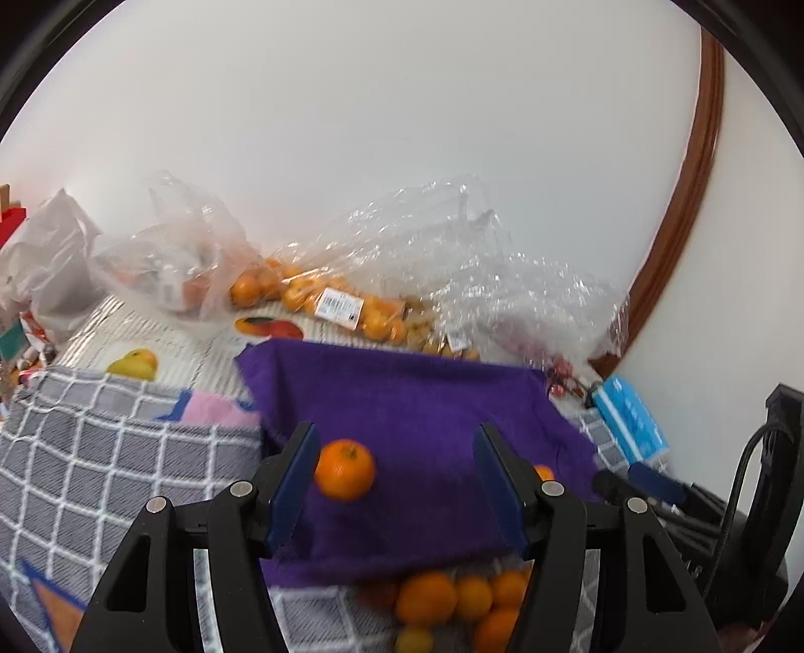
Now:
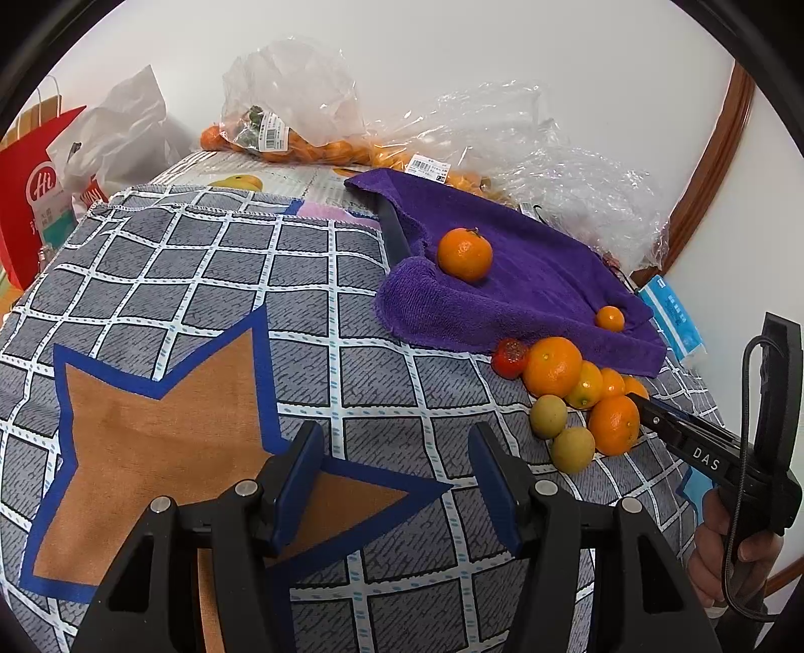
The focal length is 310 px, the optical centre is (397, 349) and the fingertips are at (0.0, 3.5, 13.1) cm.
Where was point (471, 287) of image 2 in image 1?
[349, 513]
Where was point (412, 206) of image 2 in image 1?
[303, 387]
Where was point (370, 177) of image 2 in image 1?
[252, 363]
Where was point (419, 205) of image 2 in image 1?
[313, 382]
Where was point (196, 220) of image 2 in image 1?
[95, 427]
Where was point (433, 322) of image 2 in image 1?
[300, 573]
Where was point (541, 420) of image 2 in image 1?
[402, 651]
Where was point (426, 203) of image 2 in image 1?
[321, 377]
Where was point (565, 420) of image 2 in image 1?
[428, 650]
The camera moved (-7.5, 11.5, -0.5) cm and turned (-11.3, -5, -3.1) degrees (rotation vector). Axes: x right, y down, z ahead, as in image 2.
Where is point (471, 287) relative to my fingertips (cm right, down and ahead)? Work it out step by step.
In image 1: (349, 513)
Lens distortion: too large to triangulate
Estimated depth ≈ 22.4 cm
Right of the camera ≈ 5.5 cm
Down from the camera ≈ -4.6 cm
Offset = (right, down, depth) − fingertips = (5.5, -4.6, 22.4) − (0.0, 3.5, 13.1) = (5.5, -8.1, 9.3) cm
Would the fingertips close on that exact spot? no
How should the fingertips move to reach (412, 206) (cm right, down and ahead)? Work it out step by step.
In image 1: (303, 387)
Lens distortion: too large to triangulate
Estimated depth ≈ 28.6 cm
Right of the camera ≈ 1.6 cm
Down from the camera ≈ -14.3 cm
Offset = (right, down, depth) − fingertips = (1.6, -14.3, 28.6) − (0.0, 3.5, 13.1) = (1.6, -17.8, 15.5) cm
Would the fingertips close on that exact spot? no
